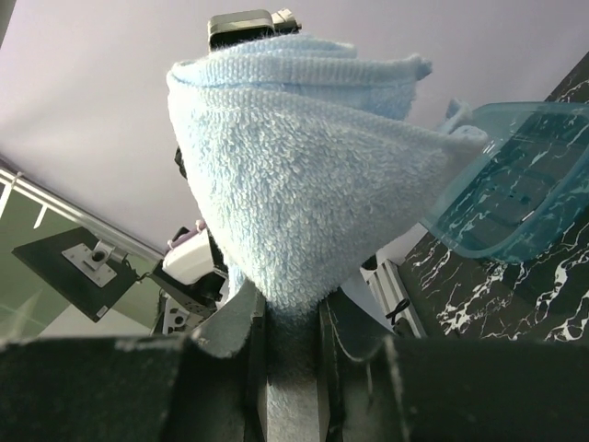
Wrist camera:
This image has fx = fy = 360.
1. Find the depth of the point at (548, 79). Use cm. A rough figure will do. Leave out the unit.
69
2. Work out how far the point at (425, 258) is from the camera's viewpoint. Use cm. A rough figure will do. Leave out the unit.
72
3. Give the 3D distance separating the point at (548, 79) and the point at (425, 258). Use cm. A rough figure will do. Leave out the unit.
42
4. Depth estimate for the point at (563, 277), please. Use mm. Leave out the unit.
440
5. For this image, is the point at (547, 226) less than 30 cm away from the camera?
No
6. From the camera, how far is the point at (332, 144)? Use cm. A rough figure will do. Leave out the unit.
9
